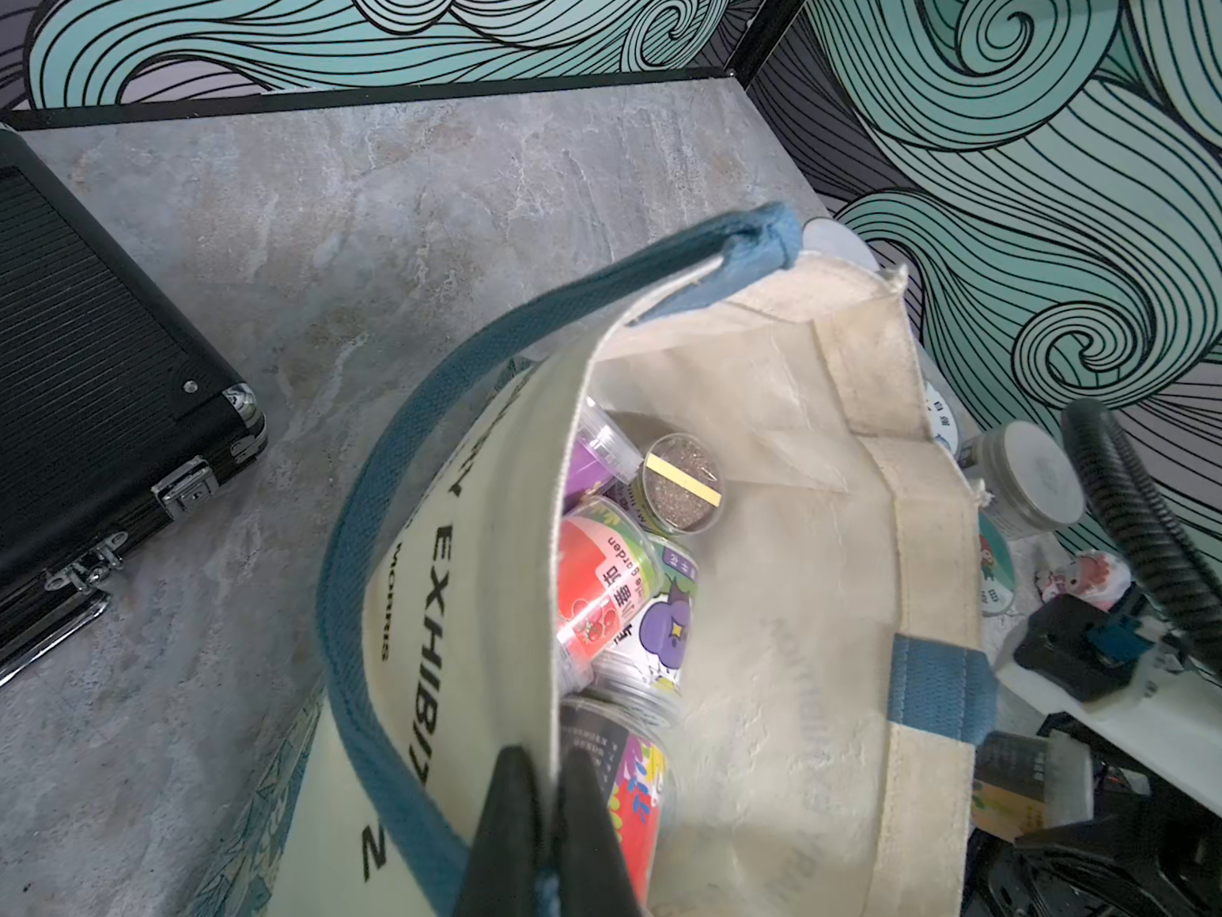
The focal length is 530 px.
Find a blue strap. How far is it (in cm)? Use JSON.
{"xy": [945, 687], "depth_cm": 26.6}
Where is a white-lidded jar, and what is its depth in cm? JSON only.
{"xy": [1024, 469], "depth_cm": 41.6}
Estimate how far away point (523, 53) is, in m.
0.544
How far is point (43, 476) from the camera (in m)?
0.234
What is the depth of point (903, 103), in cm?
59.5
